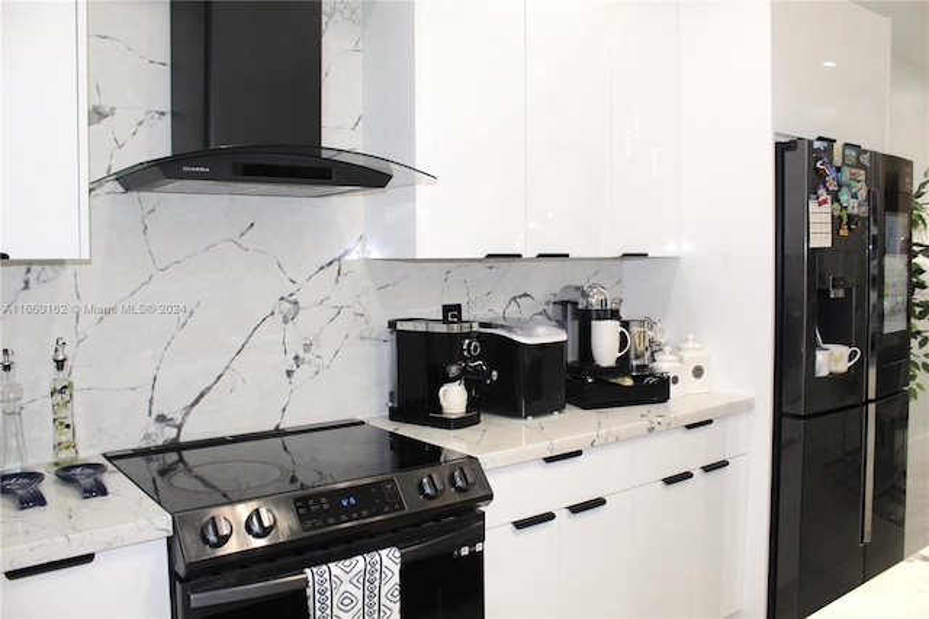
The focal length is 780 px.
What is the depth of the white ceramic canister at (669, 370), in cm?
290.0
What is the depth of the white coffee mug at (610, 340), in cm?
280.3
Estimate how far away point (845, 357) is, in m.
2.848
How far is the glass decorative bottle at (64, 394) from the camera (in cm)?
199.4
